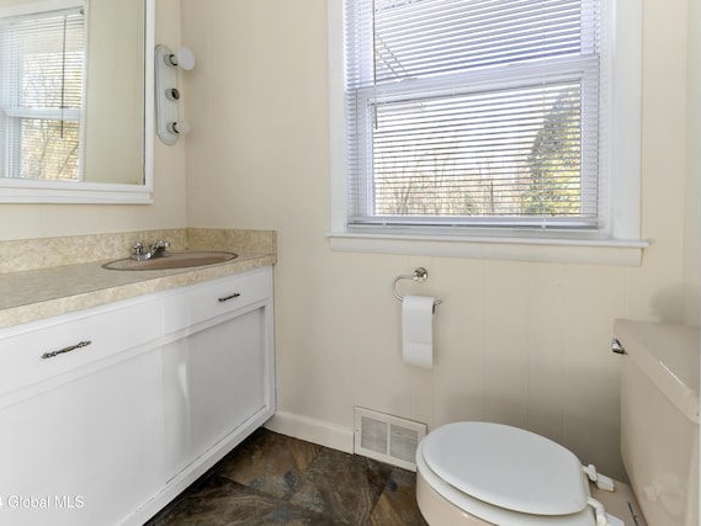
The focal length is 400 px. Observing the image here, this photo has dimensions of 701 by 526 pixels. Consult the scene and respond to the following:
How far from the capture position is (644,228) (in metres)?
1.20

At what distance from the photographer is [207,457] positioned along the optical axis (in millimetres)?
1452

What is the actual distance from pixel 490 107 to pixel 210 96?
4.30 ft

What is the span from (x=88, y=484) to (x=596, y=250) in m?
1.63

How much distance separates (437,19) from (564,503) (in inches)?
61.1

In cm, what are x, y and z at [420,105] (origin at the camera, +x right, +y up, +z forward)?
(27, 60, 151)

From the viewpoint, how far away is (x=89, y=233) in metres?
1.60

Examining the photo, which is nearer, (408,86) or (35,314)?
(35,314)

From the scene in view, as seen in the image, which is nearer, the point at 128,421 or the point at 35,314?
the point at 35,314

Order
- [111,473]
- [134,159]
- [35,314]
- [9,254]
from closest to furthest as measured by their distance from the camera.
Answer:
[35,314], [111,473], [9,254], [134,159]

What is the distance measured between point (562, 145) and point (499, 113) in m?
0.24

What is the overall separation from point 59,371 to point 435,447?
3.15ft

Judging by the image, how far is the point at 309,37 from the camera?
1663 mm

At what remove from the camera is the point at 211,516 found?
1.35 m

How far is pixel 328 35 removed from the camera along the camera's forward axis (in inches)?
63.6

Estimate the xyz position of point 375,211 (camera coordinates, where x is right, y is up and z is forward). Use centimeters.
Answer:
(10, 22, 165)

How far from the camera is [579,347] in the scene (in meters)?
1.30

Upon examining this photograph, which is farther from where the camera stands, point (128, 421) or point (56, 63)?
point (56, 63)

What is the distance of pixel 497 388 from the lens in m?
1.42

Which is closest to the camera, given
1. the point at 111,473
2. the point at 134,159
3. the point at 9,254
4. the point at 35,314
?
the point at 35,314

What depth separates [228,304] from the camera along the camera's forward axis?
1.53 metres

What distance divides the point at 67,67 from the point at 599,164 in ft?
6.16

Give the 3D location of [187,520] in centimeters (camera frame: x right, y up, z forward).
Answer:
(-55, -87, 133)
